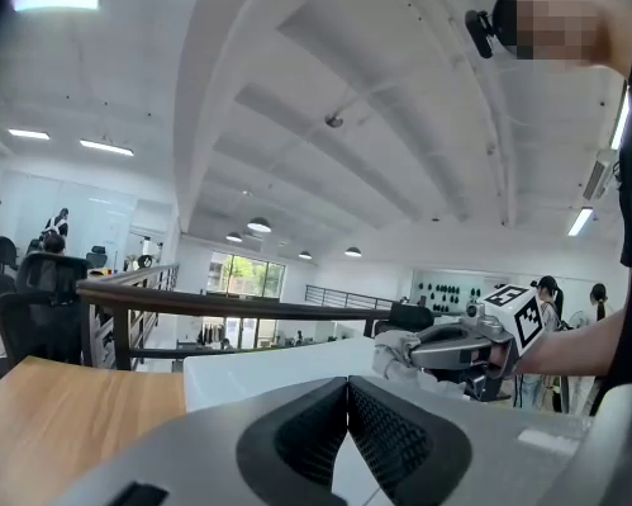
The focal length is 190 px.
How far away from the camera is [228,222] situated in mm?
6845

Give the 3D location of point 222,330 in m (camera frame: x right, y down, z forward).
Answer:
(-3.937, 3.053, 7.292)

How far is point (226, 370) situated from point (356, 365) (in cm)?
23.4

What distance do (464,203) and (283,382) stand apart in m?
5.192

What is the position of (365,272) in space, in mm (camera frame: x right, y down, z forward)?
(1592, 606, 6043)

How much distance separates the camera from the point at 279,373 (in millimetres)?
259

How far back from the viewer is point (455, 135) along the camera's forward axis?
2.192 metres

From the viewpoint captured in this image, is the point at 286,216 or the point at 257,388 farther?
the point at 286,216

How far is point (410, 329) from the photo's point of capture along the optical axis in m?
1.203

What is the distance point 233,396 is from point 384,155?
393.2 centimetres

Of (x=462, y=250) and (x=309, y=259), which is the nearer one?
(x=462, y=250)

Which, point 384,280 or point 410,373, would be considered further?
point 384,280

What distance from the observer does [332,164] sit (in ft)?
12.928

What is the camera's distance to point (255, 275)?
737.2 cm

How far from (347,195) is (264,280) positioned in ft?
14.989

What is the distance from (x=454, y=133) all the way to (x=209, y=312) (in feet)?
11.393

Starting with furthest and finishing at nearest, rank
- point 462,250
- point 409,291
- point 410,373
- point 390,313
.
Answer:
point 409,291, point 462,250, point 390,313, point 410,373

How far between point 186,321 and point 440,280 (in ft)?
29.006

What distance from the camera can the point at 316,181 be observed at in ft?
15.668

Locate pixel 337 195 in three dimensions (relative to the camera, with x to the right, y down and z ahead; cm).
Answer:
(56.0, -156.6, 518.4)

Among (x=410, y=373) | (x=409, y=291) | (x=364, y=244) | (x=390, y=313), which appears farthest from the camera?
(x=364, y=244)

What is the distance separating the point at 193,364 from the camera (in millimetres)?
221

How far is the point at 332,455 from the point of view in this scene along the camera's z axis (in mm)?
70
